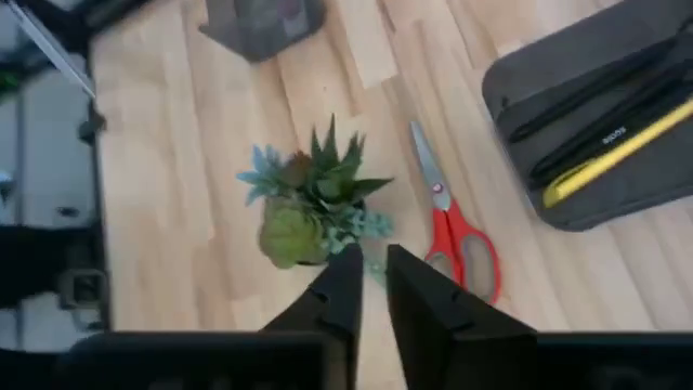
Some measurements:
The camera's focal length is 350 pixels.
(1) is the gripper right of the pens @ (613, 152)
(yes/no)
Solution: no
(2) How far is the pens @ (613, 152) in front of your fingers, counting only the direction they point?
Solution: 0.19m
